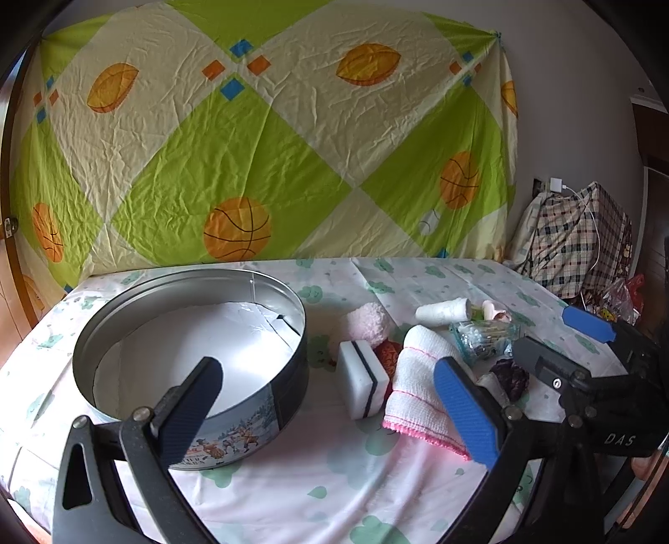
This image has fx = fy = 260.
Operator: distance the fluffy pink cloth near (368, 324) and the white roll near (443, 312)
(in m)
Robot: 0.126 meters
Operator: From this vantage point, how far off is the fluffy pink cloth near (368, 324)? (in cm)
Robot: 25.7 centimeters
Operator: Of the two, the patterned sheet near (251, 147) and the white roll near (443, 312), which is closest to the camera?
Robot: the white roll
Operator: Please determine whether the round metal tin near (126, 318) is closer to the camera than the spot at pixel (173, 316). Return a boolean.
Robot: true
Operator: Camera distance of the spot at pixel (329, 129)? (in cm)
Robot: 43.6 centimeters
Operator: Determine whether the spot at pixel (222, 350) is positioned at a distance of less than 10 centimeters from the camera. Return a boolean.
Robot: false
